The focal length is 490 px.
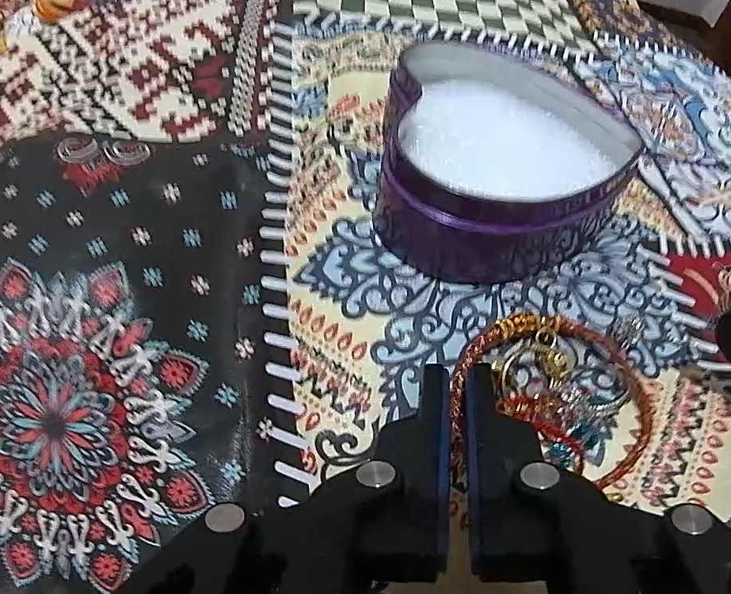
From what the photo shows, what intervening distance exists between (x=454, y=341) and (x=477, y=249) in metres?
0.03

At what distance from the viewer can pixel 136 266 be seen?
15.1cm

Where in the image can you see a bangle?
(558, 405)

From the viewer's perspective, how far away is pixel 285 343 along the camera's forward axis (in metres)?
0.14

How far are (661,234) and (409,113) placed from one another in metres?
0.12

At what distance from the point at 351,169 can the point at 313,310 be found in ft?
0.19

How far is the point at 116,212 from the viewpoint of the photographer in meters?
0.16

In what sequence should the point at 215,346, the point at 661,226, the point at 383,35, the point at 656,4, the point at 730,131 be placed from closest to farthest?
1. the point at 215,346
2. the point at 661,226
3. the point at 383,35
4. the point at 730,131
5. the point at 656,4

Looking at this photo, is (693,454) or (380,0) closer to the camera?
(693,454)

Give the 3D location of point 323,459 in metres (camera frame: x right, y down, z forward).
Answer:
(-0.012, 0.042, 0.123)

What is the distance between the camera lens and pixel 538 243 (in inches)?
5.51

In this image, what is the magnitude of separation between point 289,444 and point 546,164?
125mm

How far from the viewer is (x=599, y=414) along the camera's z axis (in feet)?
0.41

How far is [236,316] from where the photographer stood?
15.5 centimetres

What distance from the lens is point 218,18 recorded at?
0.23 meters

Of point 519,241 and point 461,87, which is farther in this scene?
point 461,87

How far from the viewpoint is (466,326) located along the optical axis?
0.14m

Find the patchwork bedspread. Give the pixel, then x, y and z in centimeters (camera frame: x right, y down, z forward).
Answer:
[158, 254], at (-7.1, -1.3, 15.6)

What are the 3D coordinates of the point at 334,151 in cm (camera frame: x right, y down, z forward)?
(-1.3, -5.5, 18.0)
